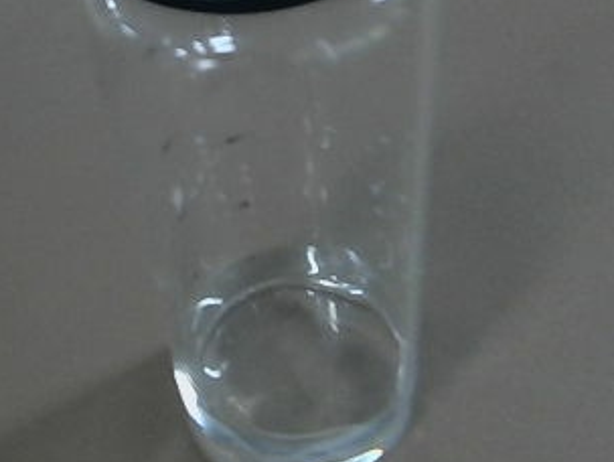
(1) Give me the depth of point (33, 260).
(A) 28.8 cm (B) 20.1 cm
Solution: (A)
(2) From the camera, how far is point (122, 7)?
(A) 6.2 cm (B) 9.4 cm (C) 14.0 cm (D) 4.2 cm
Solution: (C)
(3) What's the camera's distance to point (41, 315)?
(A) 27.6 cm (B) 13.6 cm (C) 6.7 cm (D) 55.9 cm
Solution: (A)
(4) Depth-wise, point (321, 80) or point (446, 341): which comes first?
(A) point (446, 341) (B) point (321, 80)
Solution: (B)
(5) Estimate, in the real 3D scene, the distance from point (446, 341) to point (33, 260).
(A) 24.4 cm (B) 6.5 cm (C) 12.6 cm
Solution: (C)
(6) Which of these is closer to the viewer: point (329, 197) or point (404, 325)?
(A) point (404, 325) (B) point (329, 197)
Solution: (B)
(7) Between point (329, 197) and point (122, 7), how far is it?
(A) 6.1 cm (B) 0.7 cm (C) 2.9 cm (D) 1.4 cm
Solution: (A)
